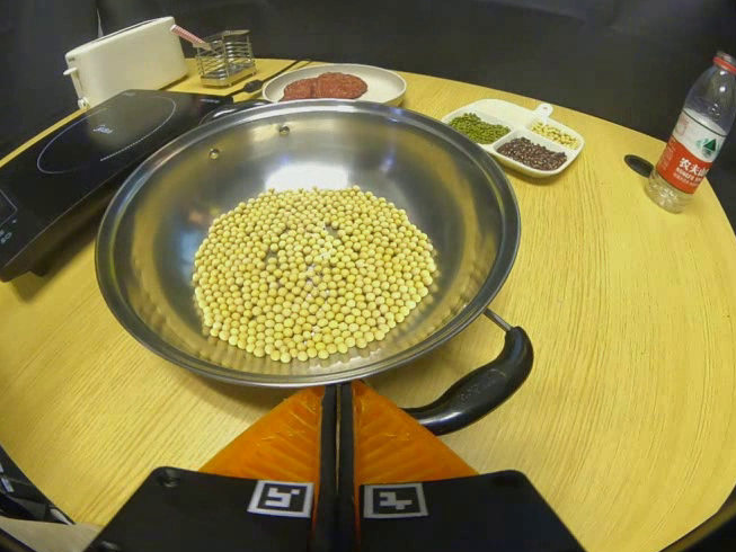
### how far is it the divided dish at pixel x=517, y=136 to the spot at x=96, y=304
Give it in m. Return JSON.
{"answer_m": 0.487}

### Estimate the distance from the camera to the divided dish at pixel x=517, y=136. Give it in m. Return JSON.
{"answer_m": 0.388}

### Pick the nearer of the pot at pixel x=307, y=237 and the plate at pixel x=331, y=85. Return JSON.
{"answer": "pot"}

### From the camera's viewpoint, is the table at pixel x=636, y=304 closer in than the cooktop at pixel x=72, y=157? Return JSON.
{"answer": true}

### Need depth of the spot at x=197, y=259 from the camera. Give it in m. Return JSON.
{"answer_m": 0.244}

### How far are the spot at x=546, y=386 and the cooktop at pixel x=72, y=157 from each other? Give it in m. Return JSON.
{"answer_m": 0.509}

